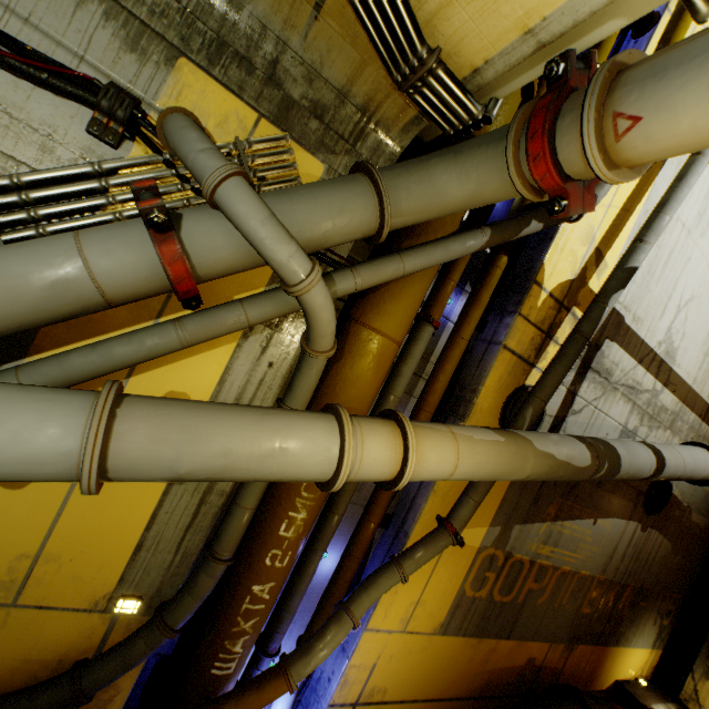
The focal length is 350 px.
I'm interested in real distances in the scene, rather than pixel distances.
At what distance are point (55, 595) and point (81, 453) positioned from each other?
7.29ft

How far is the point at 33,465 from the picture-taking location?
5.75ft

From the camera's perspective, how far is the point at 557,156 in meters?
2.13

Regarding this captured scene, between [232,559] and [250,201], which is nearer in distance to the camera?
[250,201]

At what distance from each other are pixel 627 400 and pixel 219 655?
684cm

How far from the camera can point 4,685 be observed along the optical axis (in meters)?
2.95

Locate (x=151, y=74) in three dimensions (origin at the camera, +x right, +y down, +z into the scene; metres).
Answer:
(-1.50, -2.06, 2.61)

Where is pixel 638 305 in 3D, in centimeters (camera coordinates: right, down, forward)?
(453, -79, 566)

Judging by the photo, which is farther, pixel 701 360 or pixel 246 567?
pixel 701 360

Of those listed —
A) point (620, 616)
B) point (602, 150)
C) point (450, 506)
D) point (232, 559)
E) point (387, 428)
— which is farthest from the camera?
point (620, 616)

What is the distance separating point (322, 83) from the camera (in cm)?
303

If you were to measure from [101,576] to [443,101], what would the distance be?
4854 mm

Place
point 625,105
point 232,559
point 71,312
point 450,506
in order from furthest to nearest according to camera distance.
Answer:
point 450,506 → point 232,559 → point 71,312 → point 625,105

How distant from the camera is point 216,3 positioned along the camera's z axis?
266 centimetres

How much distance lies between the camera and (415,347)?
4.09 meters

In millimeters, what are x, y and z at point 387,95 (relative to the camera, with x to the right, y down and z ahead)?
(281, -2222, 3045)

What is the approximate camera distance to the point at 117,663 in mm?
3035

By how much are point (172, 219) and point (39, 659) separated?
152 inches

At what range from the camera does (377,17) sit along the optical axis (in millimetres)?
2316

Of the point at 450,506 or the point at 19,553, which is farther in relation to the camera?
the point at 450,506

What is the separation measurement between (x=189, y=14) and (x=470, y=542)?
21.0 feet

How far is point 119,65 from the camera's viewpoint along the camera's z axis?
2.53 meters

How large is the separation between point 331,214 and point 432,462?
206cm
